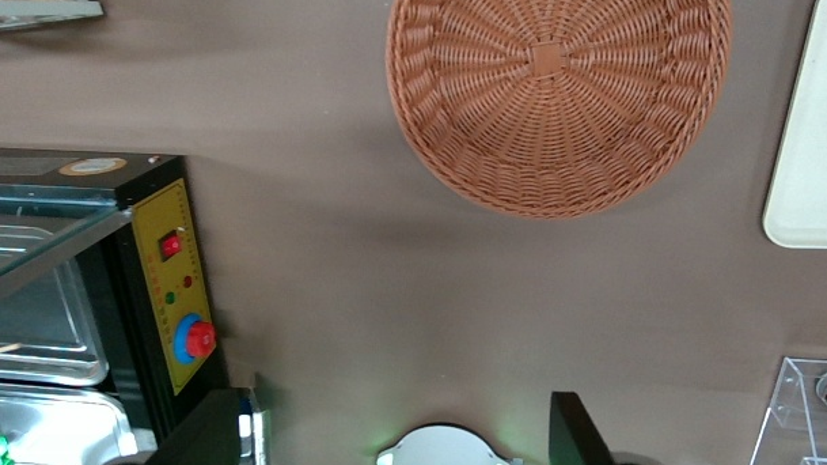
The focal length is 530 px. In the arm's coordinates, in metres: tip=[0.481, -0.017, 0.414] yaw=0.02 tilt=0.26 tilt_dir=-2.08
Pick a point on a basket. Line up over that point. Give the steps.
Basket: at (557, 52)
Spot straight below the gripper: (474, 132)
Offset right in the picture ≈ 0.076 m
Offset up in the picture ≈ 0.078 m
Picture right, in the arm's axes = (cos(yaw), sin(yaw)) = (cos(0.02), sin(0.02)) = (1.000, 0.020)
Picture up, in the arm's axes = (-sin(yaw), cos(yaw)) = (-0.020, 1.000)
Move = offset right * picture right + offset up * picture up = 0.076 * (1.000, 0.020) + 0.078 * (-0.020, 1.000) = (0.074, 0.080) m
Target = tip + move = (0.481, -0.017) + (0.074, 0.080) = (0.555, 0.063) m
Distance to move = sqrt(0.074^2 + 0.080^2) = 0.109 m
Already lined up (within 0.02 m)? 0.109 >= 0.02, so no
